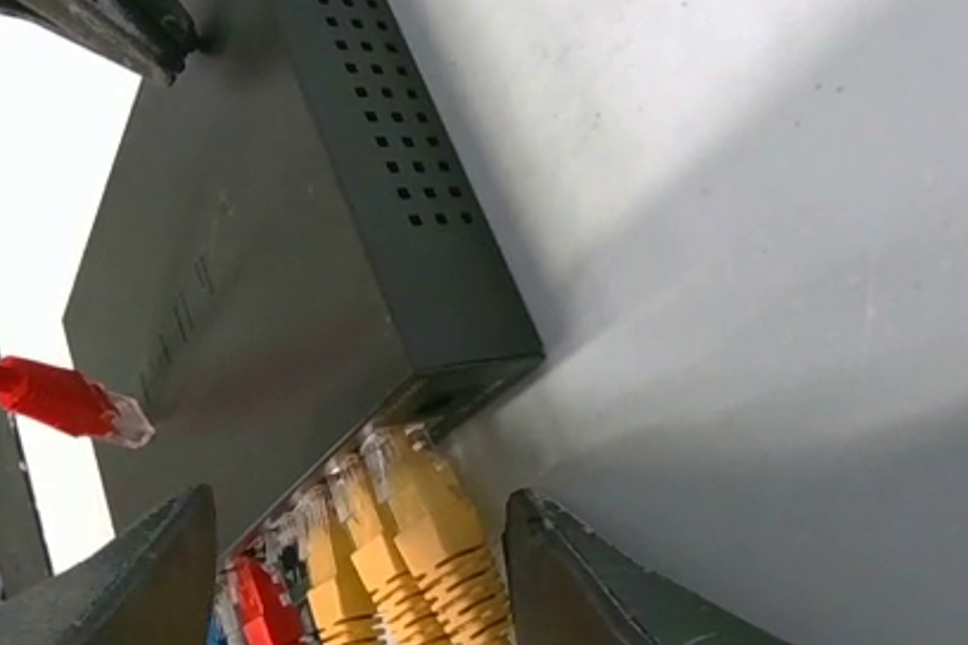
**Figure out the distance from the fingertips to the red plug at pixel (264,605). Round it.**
6 cm

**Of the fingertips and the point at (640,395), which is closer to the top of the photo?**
the point at (640,395)

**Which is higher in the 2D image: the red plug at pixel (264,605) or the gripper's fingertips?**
the gripper's fingertips

